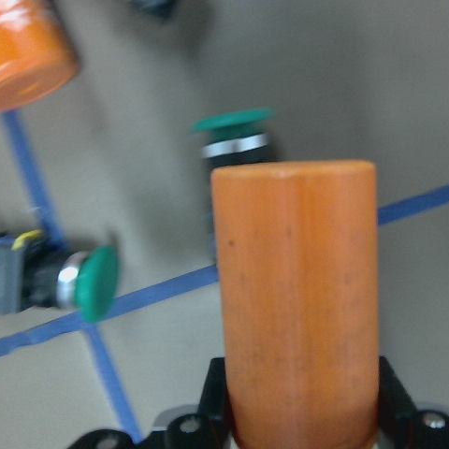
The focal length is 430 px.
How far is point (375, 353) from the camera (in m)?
0.118
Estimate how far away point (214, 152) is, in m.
0.209
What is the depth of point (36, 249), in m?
0.206
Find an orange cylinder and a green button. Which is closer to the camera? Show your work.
Orange cylinder: at (296, 222), depth ≈ 10.4 cm
Green button: at (99, 270), depth ≈ 20.2 cm
Compare the depths: 10.4 < 20.2
Closer: orange cylinder
